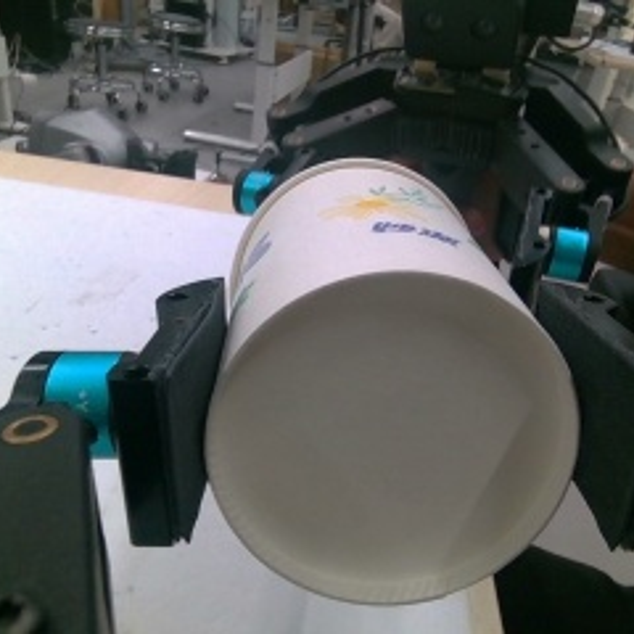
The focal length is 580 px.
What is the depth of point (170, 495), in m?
0.076
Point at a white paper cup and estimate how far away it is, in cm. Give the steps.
Location: (392, 421)
Edges: (219, 501), (507, 291)
Apparent size = sqrt((507 - 219)**2 + (501 - 291)**2) = 356 px
True size ~ 4.9 cm
Depth = focal length * true size / apparent size = 580 * 4.9 / 356 = 8.0 cm
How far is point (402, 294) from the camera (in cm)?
7.3
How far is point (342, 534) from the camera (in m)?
0.083
